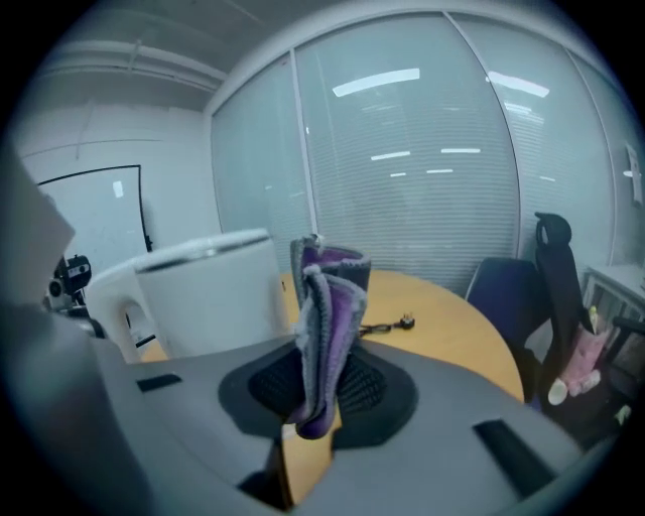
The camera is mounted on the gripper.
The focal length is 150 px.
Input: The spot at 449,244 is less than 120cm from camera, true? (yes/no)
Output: Yes.
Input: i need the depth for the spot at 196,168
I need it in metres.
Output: 1.100m.
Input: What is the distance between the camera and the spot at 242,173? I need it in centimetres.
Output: 102.7cm.
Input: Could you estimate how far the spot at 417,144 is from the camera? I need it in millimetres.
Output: 527mm.
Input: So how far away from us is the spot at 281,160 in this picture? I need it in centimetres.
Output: 84.9cm.
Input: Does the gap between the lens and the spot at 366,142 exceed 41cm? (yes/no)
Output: Yes.
